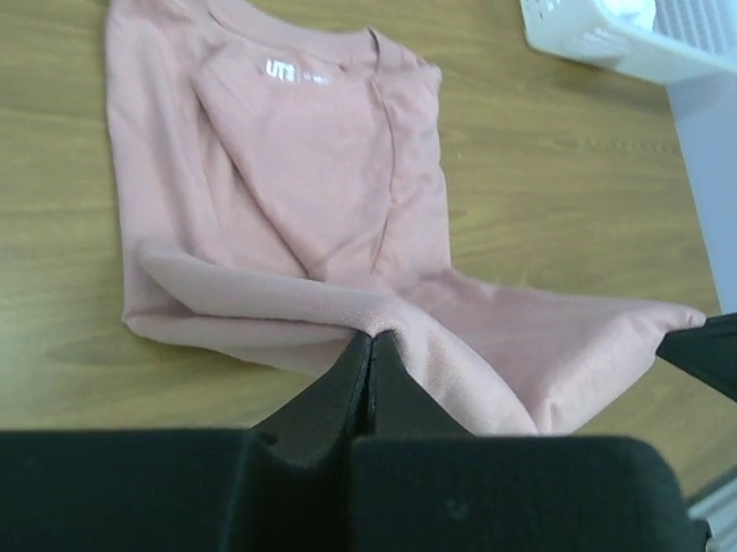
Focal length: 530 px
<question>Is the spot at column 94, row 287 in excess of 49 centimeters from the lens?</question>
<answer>no</answer>
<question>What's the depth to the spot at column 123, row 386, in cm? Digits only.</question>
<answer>29.9</answer>
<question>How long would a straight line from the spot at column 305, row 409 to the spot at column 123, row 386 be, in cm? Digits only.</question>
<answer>24.7</answer>
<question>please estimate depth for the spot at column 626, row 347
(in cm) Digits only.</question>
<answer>22.6</answer>
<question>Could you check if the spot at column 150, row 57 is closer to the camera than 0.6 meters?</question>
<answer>yes</answer>
